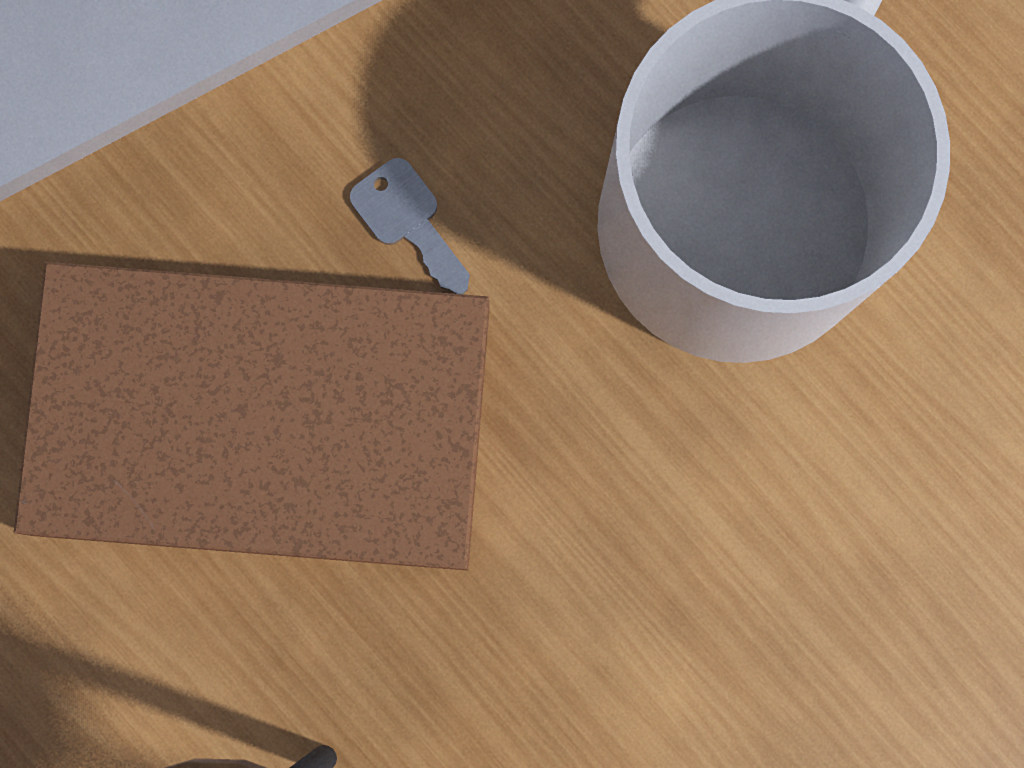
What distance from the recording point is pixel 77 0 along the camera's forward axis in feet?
1.546

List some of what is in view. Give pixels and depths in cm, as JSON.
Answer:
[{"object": "key", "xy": [408, 219], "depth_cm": 47.1}]

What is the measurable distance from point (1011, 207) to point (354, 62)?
186 mm

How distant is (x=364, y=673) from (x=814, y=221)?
0.172 meters

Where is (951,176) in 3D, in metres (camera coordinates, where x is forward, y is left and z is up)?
(0.476, -0.122, 0.057)

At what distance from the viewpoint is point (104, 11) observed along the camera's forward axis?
0.471 meters

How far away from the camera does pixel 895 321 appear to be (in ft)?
1.546

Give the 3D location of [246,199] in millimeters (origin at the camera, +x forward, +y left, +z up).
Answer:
(475, 73, 51)

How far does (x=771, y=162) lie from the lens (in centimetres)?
47.3

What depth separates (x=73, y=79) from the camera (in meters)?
0.468

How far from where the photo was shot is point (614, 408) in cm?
46.8

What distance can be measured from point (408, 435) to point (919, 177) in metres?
0.143

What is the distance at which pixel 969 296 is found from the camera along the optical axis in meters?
0.472

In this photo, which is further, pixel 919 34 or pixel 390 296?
pixel 919 34

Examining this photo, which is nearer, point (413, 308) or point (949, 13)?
point (413, 308)

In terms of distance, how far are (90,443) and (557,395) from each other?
0.407 ft

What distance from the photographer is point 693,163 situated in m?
0.472
